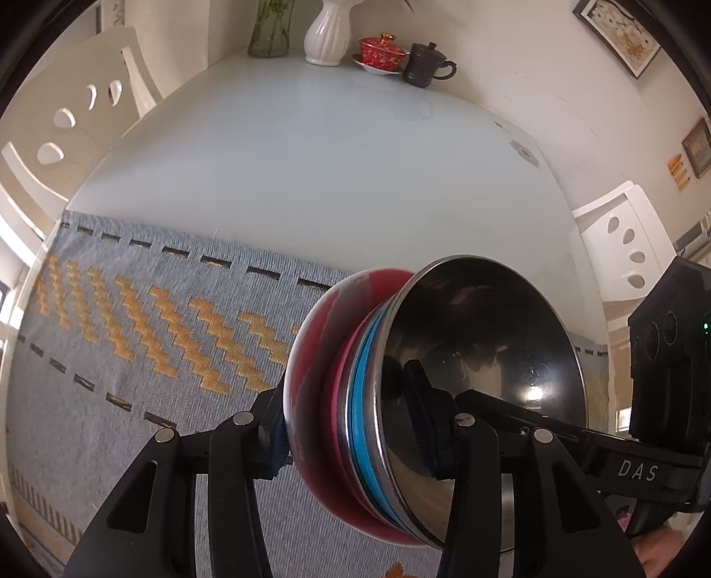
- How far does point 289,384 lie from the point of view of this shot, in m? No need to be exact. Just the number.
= 0.09
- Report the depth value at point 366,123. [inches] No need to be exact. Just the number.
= 13
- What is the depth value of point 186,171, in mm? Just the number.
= 219
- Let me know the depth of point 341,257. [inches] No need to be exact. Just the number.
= 9
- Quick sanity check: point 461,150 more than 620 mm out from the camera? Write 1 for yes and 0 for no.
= 0
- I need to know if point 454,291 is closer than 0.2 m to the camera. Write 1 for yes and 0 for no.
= 1
